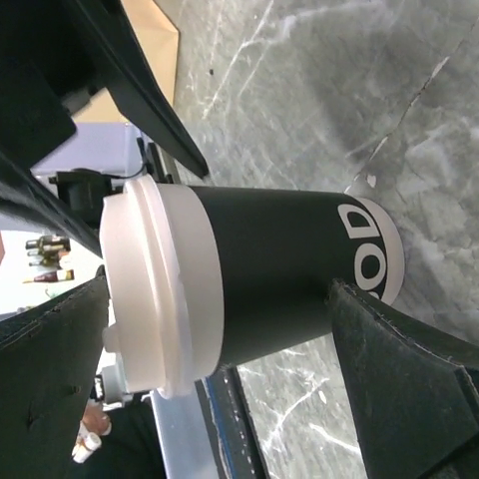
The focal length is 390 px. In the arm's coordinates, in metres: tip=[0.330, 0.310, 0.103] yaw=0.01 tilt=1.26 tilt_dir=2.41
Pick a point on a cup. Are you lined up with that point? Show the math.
Cup: pixel (222, 273)
Where the gripper would land, going straight down: (395, 263)
Offset right in the image ~ 0.016 m, ignoring height (the point only appears left of the landing spot because of the viewpoint)
Offset up in the image ~ 0.010 m, ignoring height (the point only appears below the landing spot because of the viewpoint)
Image right, in the arm's axes = (cos(yaw), sin(yaw)) = (cos(0.01), sin(0.01)) = (1.000, 0.010)
Image up, in the arm's axes = (-sin(yaw), cos(yaw)) = (-0.010, 1.000)
Move = offset right * image right + offset up * image up = 0.016 * (1.000, 0.010) + 0.010 * (-0.010, 1.000) = (0.016, 0.010) m
Target = tip + move = (0.330, 0.310) + (0.016, 0.010) = (0.346, 0.320) m
Distance to move = sqrt(0.016**2 + 0.010**2) = 0.019 m
Lined up (within 0.02 m)? 0.019 < 0.02, so yes
